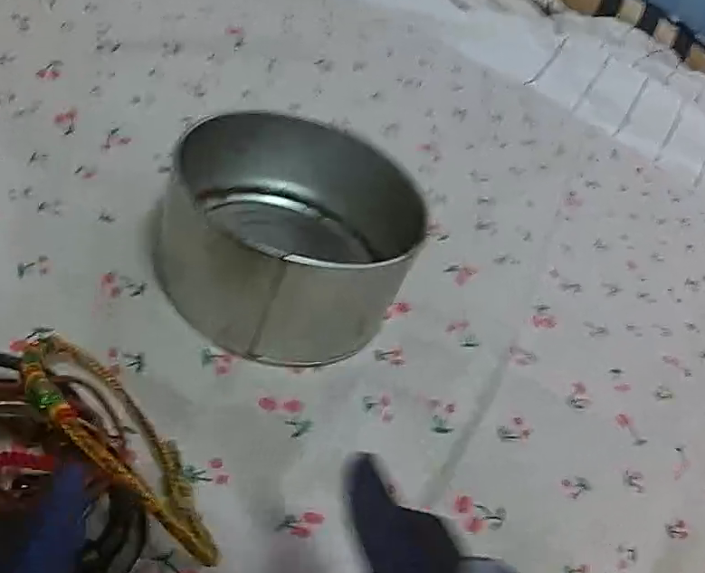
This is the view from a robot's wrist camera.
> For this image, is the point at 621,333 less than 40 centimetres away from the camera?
Yes
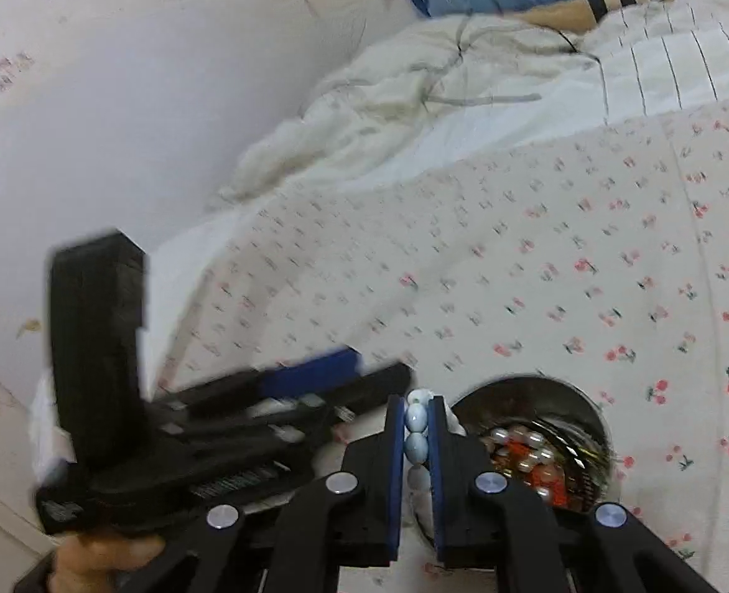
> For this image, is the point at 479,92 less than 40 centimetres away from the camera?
No
